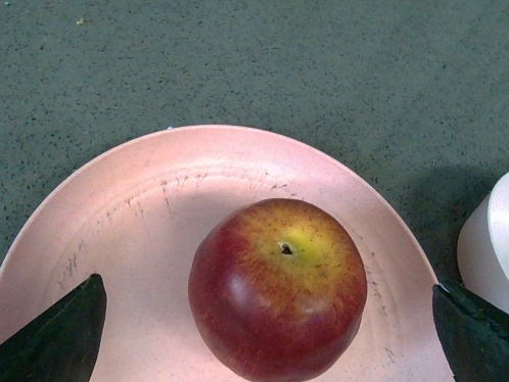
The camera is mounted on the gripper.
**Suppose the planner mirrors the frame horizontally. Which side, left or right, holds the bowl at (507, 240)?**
left

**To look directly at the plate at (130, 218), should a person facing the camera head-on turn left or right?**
right

